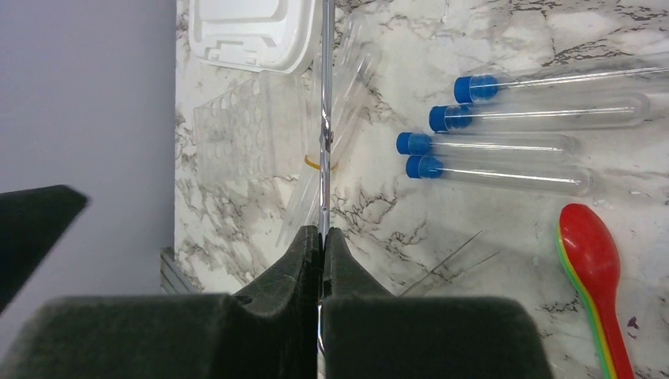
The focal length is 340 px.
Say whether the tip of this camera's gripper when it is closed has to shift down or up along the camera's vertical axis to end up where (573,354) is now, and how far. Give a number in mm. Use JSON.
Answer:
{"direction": "down", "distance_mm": 52}

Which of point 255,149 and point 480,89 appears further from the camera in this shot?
point 255,149

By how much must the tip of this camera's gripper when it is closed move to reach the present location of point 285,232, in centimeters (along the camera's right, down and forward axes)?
(-3.9, 1.7, 15.2)

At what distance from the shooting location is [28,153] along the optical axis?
0.425 metres

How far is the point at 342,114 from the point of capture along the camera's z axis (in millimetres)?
237

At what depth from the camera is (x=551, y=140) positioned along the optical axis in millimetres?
146

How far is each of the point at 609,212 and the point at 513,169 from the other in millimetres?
40

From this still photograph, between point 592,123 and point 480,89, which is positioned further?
point 480,89

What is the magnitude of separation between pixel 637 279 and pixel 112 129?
1.863 ft

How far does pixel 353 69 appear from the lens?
227 mm

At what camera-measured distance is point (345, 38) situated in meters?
0.230

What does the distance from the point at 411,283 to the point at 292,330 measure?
0.164m

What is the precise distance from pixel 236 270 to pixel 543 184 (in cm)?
31.9

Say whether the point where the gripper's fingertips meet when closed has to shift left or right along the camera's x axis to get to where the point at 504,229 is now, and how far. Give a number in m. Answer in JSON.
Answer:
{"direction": "right", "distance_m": 0.086}

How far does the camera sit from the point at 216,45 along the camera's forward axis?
335mm

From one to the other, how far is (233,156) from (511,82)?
276mm

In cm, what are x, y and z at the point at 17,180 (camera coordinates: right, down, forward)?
(-40.0, -1.4, 42.4)

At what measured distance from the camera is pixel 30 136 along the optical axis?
42.2 cm

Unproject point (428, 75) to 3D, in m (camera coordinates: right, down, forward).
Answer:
(0.050, -0.063, 0.187)

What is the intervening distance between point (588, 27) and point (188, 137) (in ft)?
1.409

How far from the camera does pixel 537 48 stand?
14.7 centimetres

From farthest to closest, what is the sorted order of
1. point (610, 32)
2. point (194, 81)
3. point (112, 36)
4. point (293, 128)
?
point (112, 36) → point (194, 81) → point (293, 128) → point (610, 32)

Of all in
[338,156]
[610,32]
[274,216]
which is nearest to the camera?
[610,32]

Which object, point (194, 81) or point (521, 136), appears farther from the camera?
point (194, 81)

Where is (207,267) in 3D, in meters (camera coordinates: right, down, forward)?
(-0.166, 0.098, 0.441)

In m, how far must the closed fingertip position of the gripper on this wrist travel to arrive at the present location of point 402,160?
0.080

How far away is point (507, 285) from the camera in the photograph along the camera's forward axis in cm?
16.5
